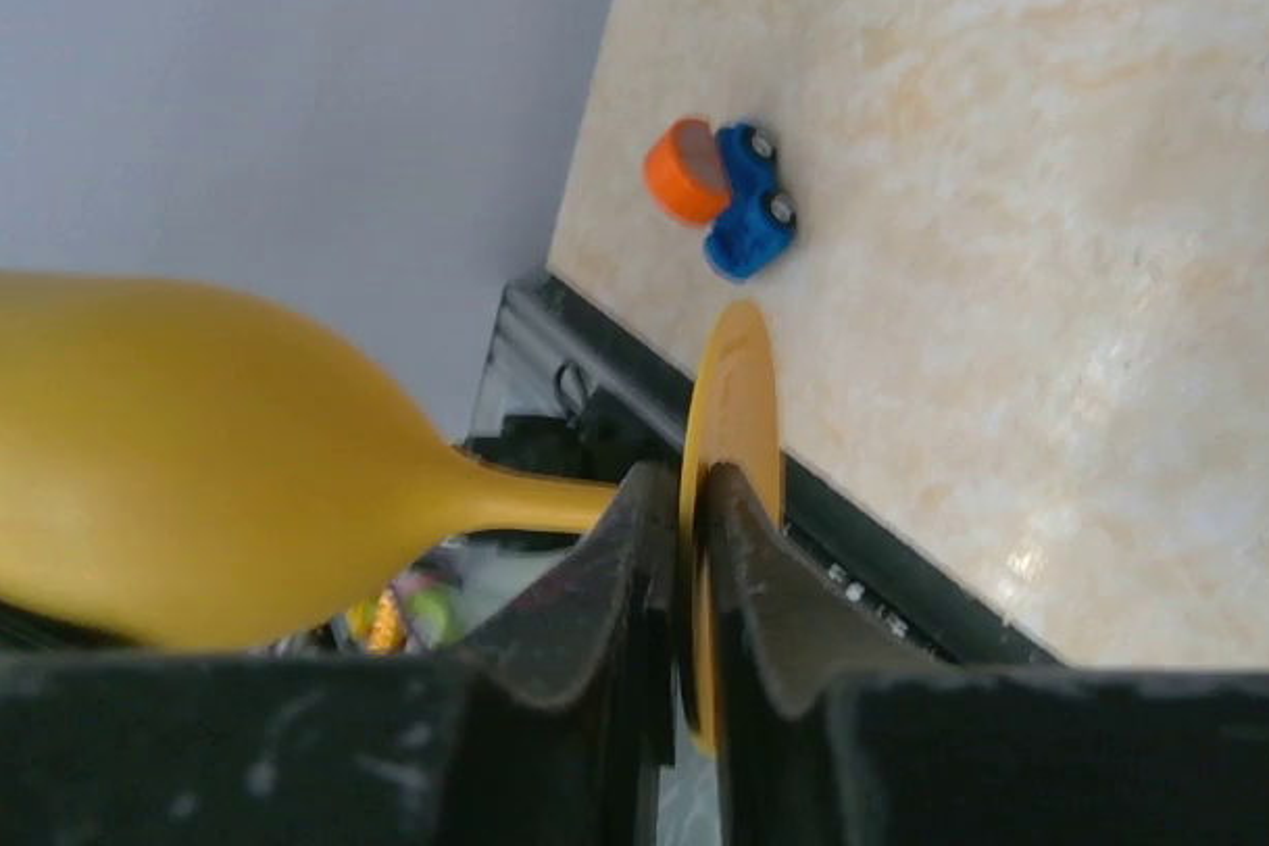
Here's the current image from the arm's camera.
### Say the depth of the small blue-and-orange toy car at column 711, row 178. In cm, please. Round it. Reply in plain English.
The small blue-and-orange toy car at column 711, row 178 has a depth from the camera of 55 cm.

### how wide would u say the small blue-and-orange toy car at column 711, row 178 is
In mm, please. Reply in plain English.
To fit around the small blue-and-orange toy car at column 711, row 178, the fingers should spread 99 mm.

